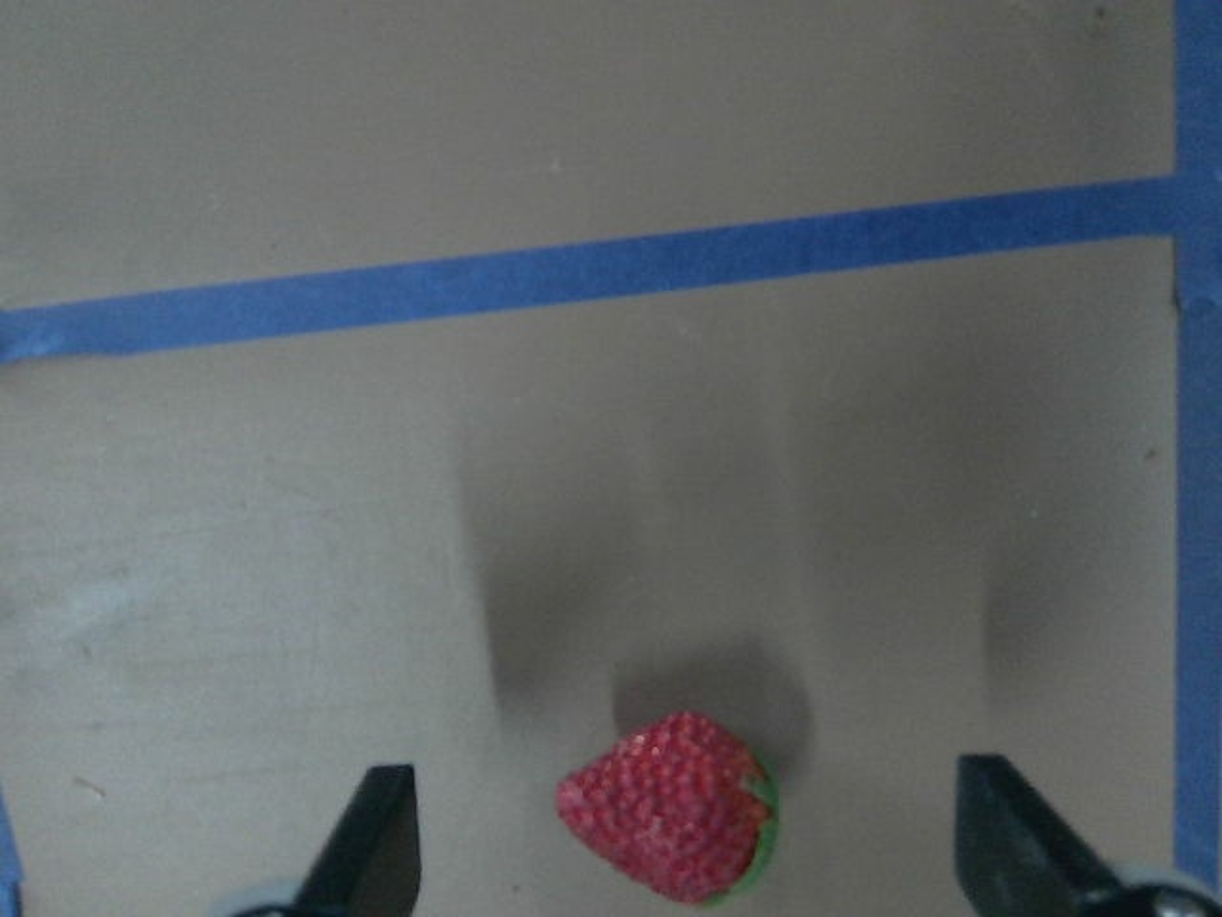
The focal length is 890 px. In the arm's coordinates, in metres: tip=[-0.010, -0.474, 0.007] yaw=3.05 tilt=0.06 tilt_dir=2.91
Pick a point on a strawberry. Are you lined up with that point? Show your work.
Strawberry: at (669, 833)
Spot straight below the gripper: (681, 780)
Error right in the picture ~ -0.004 m
Error up in the picture ~ -0.003 m
Picture right, in the arm's axes = (cos(yaw), sin(yaw)) = (cos(3.05), sin(3.05)) = (-0.996, 0.091)
Picture up, in the arm's axes = (-sin(yaw), cos(yaw)) = (-0.091, -0.996)
Move = error right * picture right + error up * picture up = -0.004 * (-0.996, 0.091) + (-0.003) * (-0.091, -0.996) = (0.004, 0.003) m
New position = tip + move = (-0.010, -0.474) + (0.004, 0.003) = (-0.006, -0.471) m
Length of the move = sqrt(0.004**2 + 0.003**2) = 0.005 m
Lined up (within 0.02 m)? 0.005 < 0.02, so yes
